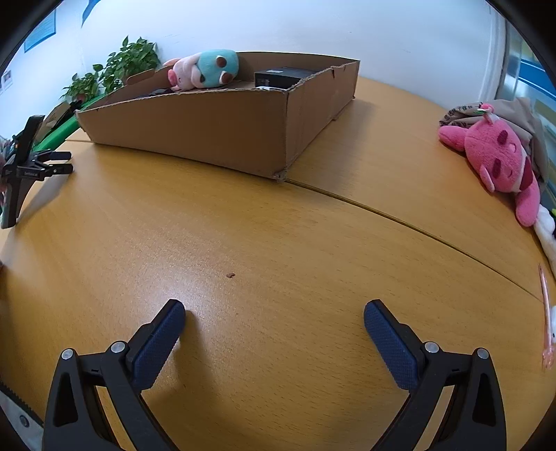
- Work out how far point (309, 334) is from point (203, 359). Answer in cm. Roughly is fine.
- about 6 centimeters
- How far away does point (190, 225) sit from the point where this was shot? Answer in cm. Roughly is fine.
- about 14 centimeters
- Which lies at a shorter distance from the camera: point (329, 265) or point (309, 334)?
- point (309, 334)
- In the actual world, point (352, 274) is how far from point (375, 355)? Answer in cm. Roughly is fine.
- about 5 centimeters
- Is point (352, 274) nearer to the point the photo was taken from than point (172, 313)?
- nope
